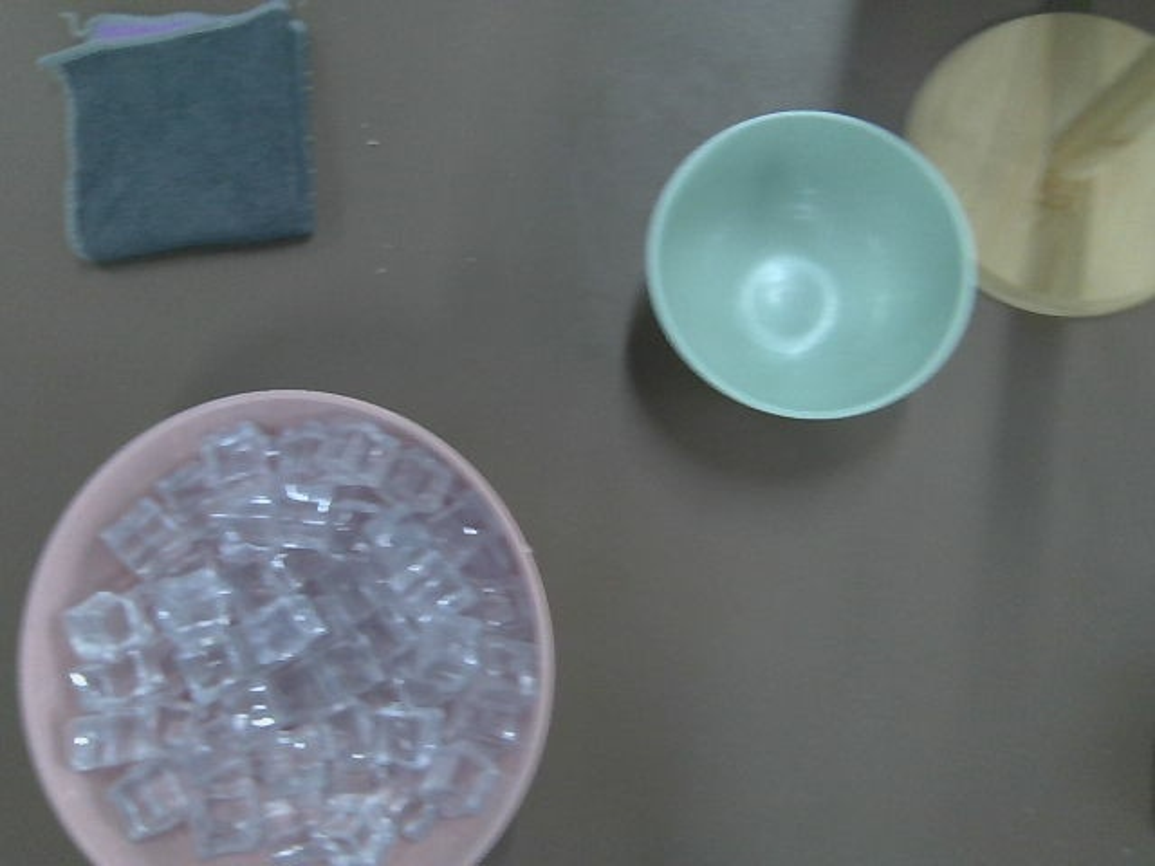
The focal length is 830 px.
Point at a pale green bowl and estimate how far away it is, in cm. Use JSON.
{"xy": [813, 248], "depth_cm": 40.0}
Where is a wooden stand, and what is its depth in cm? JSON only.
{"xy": [1033, 118], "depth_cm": 40.2}
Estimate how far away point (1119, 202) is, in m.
0.393
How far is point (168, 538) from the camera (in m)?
0.344
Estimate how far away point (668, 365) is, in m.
0.406
